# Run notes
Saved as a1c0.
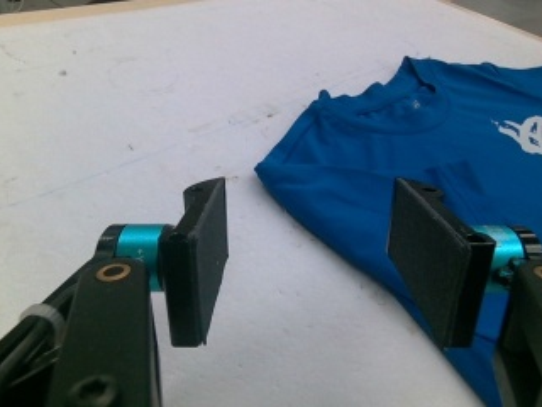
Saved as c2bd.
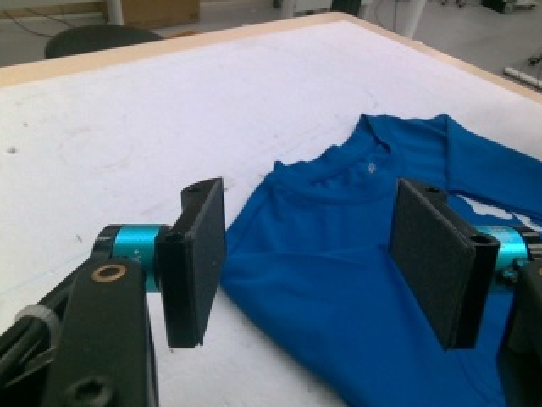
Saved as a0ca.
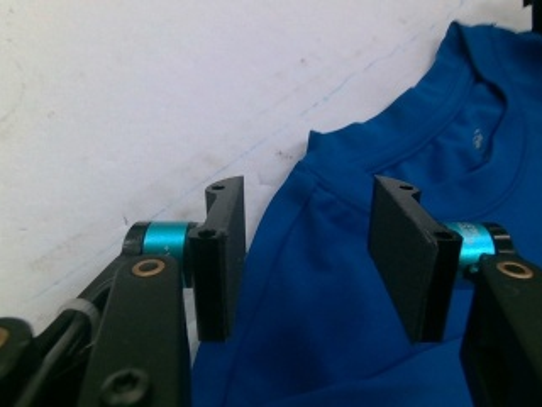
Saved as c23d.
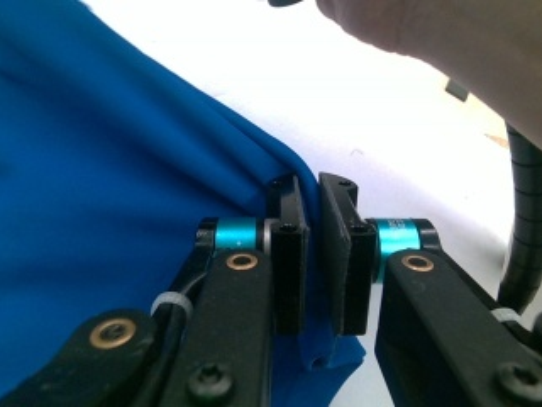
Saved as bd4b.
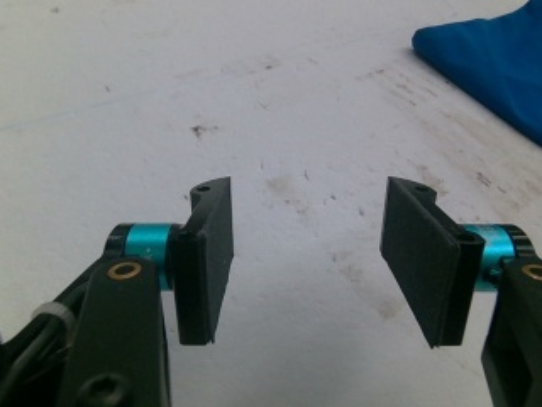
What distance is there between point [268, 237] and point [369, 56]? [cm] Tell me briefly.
It comes to 17.6 cm.
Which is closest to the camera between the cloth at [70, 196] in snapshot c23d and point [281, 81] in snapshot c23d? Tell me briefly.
The cloth at [70, 196] in snapshot c23d, I think.
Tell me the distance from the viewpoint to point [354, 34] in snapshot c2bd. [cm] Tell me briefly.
55.0 cm or so.
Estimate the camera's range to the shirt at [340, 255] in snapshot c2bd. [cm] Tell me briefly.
22.1 cm.
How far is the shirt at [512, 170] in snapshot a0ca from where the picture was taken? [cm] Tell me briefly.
That's 15.7 cm.
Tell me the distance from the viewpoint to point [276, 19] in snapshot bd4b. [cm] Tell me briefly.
Approximately 27.8 cm.
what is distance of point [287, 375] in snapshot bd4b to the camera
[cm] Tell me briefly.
About 11.5 cm from the camera.
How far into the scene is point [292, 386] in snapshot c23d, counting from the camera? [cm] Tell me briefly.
Approximately 11.4 cm.
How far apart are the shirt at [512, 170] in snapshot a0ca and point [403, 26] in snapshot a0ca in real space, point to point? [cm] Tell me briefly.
Roughly 10.2 cm.
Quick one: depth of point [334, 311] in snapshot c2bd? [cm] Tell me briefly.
About 19.2 cm.
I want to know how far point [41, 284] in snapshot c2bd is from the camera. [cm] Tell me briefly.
Maybe 18.8 cm.
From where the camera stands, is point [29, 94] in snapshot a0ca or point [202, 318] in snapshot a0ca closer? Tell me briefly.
Looks like point [202, 318] in snapshot a0ca.
